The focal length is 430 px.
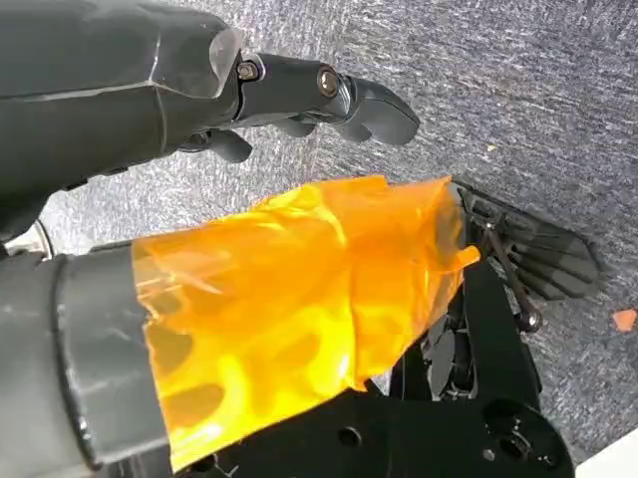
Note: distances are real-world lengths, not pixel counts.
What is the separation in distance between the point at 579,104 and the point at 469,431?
441mm

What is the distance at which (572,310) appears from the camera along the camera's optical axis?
582 millimetres

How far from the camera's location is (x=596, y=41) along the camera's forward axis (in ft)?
1.615

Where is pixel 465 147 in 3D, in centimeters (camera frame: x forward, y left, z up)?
(61.6, -20.7, 13.0)

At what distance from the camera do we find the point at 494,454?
0.815 feet

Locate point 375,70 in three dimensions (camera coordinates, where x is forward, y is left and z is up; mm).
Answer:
(668, -87, 263)

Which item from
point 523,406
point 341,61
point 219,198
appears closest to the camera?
point 523,406

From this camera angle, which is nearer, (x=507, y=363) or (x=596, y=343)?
(x=507, y=363)

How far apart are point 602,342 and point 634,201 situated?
7.50 inches

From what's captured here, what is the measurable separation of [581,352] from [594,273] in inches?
4.75

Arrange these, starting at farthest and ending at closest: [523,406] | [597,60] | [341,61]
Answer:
[341,61]
[597,60]
[523,406]

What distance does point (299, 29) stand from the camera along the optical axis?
0.730 meters

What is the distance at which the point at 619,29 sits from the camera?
0.477 meters

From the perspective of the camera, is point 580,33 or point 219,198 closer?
point 580,33

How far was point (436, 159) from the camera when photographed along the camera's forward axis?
64.8 centimetres

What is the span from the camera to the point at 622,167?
507 millimetres

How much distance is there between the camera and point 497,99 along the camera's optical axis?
1.875 feet

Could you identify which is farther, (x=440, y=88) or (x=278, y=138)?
(x=278, y=138)

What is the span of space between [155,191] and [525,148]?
94.9 centimetres

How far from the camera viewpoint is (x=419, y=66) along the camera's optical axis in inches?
24.64

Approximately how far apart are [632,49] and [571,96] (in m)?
0.070

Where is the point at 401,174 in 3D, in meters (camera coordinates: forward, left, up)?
(0.691, -0.131, 0.103)

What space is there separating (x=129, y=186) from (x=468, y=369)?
46.61 inches
